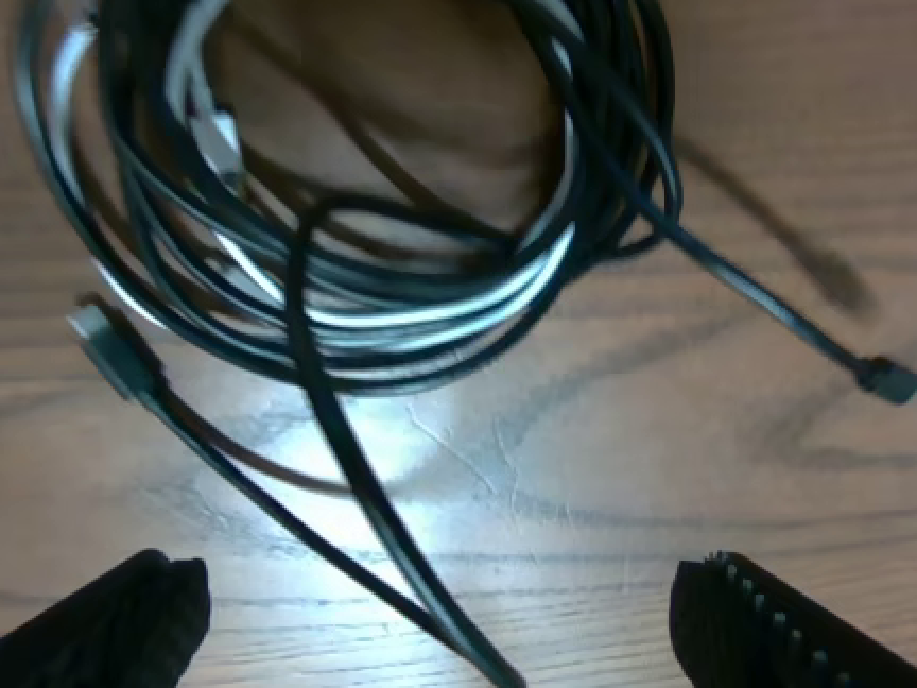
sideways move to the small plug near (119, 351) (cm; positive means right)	-8.9
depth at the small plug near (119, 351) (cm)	19.2
